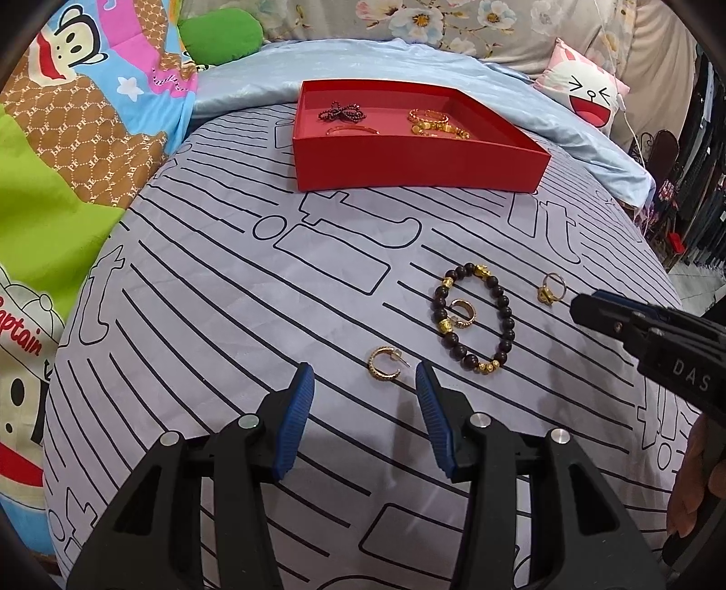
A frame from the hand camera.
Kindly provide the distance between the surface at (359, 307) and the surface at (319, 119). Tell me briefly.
Roughly 294 mm.

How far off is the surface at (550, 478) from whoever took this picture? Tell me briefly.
About 50 mm.

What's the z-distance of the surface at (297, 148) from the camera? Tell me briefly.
Close to 179 mm.

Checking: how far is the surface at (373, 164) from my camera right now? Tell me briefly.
202 mm.

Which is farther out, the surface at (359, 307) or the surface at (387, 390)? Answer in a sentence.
That's the surface at (359, 307).

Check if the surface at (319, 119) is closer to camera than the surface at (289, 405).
no

